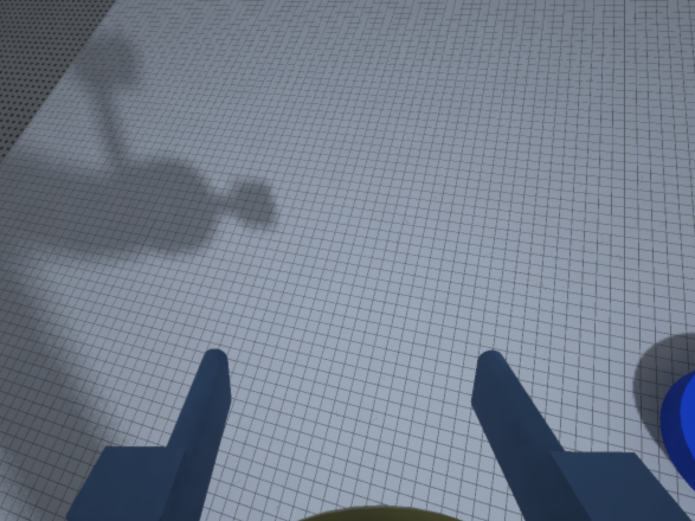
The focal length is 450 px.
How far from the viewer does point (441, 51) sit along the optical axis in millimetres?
490

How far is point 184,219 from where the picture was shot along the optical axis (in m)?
0.420

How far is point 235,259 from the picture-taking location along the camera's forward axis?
39.4 centimetres

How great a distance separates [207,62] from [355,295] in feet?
1.156

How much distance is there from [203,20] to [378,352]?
0.482 meters

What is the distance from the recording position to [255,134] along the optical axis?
0.463 meters

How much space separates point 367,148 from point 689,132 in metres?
0.269

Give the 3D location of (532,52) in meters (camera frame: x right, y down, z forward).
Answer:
(0.183, -0.208, 0.475)

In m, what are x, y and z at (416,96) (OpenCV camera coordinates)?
(0.067, -0.164, 0.464)

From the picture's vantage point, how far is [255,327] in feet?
1.188

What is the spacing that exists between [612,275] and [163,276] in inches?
14.30

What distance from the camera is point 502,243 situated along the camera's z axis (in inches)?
14.88

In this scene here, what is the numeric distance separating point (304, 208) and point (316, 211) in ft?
0.038

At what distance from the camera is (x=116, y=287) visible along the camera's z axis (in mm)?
392

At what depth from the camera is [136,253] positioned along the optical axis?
1.336ft

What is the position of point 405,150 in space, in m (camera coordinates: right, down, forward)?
(0.053, -0.103, 0.432)

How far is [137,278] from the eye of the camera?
394 mm
